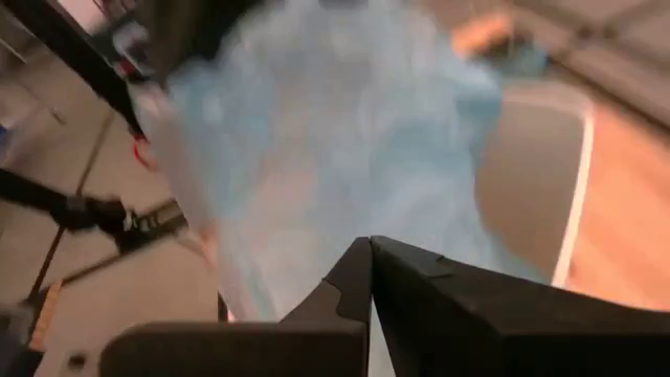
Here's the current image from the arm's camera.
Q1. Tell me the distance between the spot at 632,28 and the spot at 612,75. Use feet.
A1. They're about 1.2 feet apart.

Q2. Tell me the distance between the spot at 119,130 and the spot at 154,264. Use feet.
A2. They're about 5.7 feet apart.

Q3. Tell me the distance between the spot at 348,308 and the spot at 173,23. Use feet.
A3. They're about 0.6 feet apart.

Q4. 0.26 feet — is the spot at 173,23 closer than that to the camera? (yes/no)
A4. No.

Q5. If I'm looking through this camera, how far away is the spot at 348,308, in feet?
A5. About 0.2 feet from the camera.

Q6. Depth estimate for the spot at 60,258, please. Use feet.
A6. Depth: 7.4 feet.

